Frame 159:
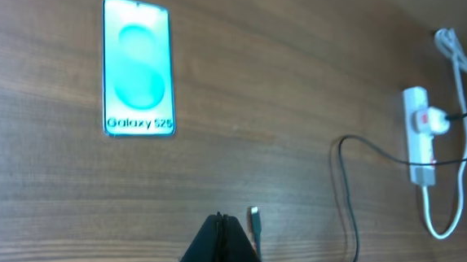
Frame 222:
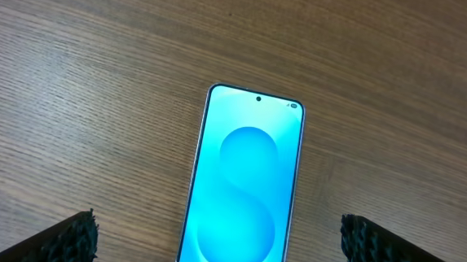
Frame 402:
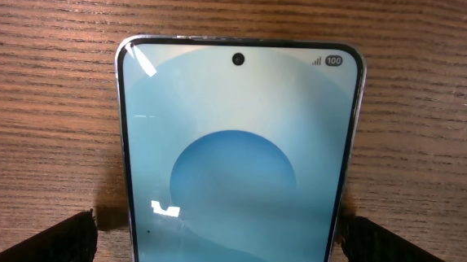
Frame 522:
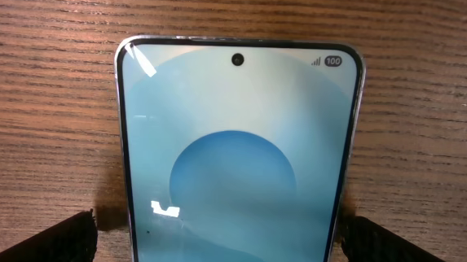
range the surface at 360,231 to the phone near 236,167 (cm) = 4.8
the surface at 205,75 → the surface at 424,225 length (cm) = 9.7
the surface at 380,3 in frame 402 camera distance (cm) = 7.8
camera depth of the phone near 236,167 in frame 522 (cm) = 8.6
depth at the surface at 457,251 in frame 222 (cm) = 21.0
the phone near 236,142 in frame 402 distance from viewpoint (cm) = 8.4
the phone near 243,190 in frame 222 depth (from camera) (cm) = 17.6
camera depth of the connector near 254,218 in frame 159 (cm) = 31.7
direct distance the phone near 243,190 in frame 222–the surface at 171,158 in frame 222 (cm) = 5.3
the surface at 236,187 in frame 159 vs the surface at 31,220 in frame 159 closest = surface at 31,220 in frame 159
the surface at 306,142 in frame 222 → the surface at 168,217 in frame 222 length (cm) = 11.2
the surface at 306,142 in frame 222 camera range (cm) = 19.8
